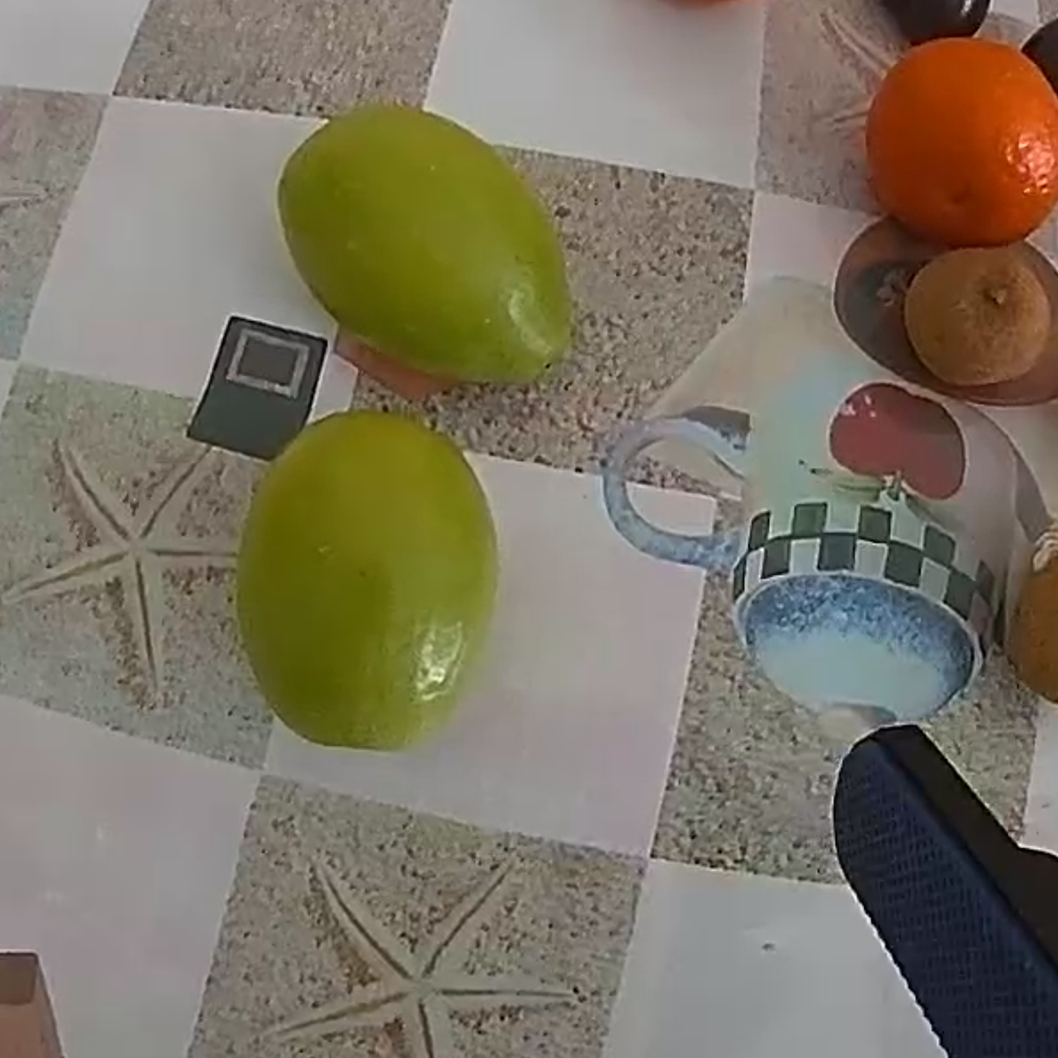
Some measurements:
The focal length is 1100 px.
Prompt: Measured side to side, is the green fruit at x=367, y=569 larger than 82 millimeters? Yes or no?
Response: No.

